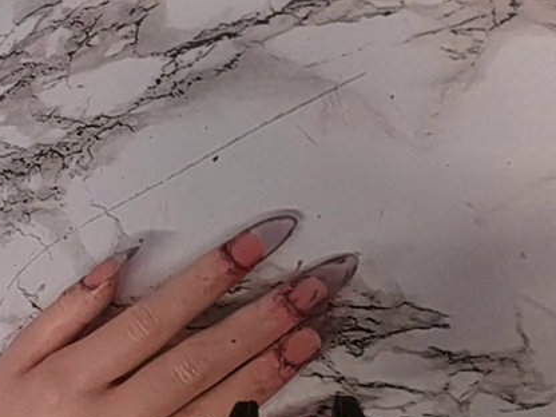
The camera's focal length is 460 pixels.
Q: depth of pixel (70, 130)
I need it in cm. Tell me briefly.
A: Approximately 19.4 cm.
Q: Of the two, pixel (350, 374) and pixel (11, 280), which is closest to the camera? Answer in a sentence.
A: The nearer one is pixel (350, 374).
Q: Pixel (138, 145) and pixel (414, 393): which of them is farther from the lens? Tell me briefly.
A: pixel (138, 145)
Q: How far from the camera would you say pixel (533, 318) is (cm)? Tell me briefly.
A: 12.4 cm.
Q: the depth at pixel (197, 74) (cm)? Tell me briefly.
A: 17.5 cm from the camera.
Q: Using depth, how far is pixel (138, 145) from pixel (414, 393) (cm)? Tell me briefly.
A: ~13.8 cm
Q: Say how far pixel (533, 318) is from pixel (70, 130). I need it in cm. Tell me briefly.
A: 19.9 cm or so.
